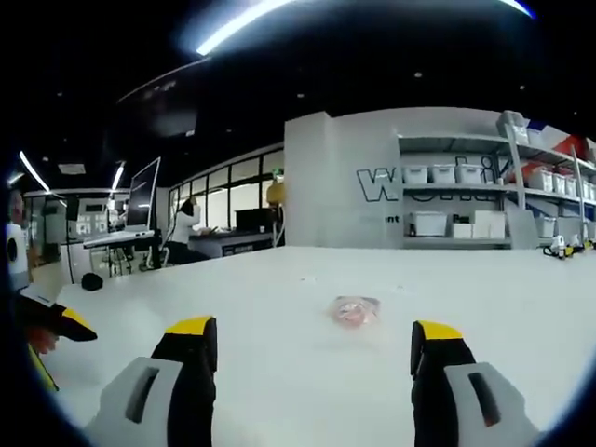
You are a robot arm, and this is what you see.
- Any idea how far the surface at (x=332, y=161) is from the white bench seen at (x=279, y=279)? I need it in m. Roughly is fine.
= 2.5
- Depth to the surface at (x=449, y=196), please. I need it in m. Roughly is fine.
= 2.1
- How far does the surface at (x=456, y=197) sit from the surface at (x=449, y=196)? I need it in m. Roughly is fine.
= 0.1
